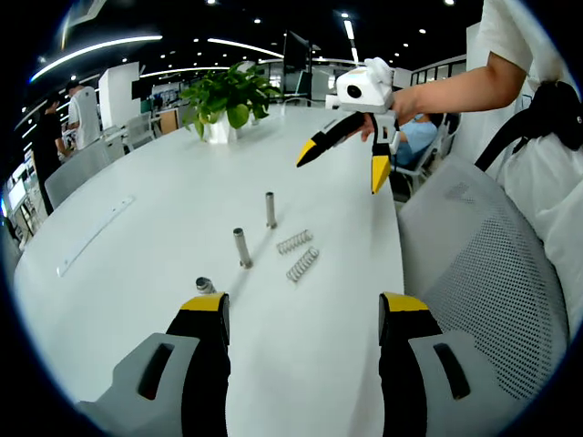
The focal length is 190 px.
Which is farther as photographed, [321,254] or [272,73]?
[272,73]

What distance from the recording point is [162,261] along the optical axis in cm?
22.0

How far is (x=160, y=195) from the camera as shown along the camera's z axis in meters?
0.36

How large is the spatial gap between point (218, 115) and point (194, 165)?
20.9 cm

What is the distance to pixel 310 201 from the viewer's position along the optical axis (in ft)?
1.15

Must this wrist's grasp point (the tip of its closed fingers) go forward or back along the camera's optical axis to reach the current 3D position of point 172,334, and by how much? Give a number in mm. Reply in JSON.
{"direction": "back", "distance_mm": 57}

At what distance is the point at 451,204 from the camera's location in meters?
0.21

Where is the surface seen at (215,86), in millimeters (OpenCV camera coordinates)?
(-274, -414, 482)

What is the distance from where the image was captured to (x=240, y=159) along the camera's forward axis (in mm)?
504

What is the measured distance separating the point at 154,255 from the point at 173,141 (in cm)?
75.4

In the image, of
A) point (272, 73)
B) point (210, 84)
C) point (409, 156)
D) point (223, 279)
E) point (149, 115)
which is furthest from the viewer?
point (272, 73)

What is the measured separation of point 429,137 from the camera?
0.83 metres

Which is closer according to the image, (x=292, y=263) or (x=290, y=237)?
(x=292, y=263)

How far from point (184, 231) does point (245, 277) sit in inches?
5.55

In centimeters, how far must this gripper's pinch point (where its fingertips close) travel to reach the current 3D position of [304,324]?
8.0

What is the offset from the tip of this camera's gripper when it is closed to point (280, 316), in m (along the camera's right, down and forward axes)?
(-0.024, 0.049, 0.065)

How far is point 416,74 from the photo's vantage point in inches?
140.77

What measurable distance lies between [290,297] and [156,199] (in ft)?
1.18

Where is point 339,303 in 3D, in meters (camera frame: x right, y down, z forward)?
(0.044, 0.100, 0.194)

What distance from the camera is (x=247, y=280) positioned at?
214 millimetres

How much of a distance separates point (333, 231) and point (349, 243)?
31 millimetres

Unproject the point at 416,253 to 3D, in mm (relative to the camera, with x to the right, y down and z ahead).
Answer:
(176, 60, 249)

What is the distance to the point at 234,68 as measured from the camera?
18.99 inches

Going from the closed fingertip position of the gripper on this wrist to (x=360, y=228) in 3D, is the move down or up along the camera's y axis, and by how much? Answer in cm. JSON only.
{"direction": "up", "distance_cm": 3.4}

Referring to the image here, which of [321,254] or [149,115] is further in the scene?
[149,115]

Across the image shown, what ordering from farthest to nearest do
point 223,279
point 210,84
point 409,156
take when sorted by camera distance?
1. point 409,156
2. point 210,84
3. point 223,279

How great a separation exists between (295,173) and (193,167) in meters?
0.29
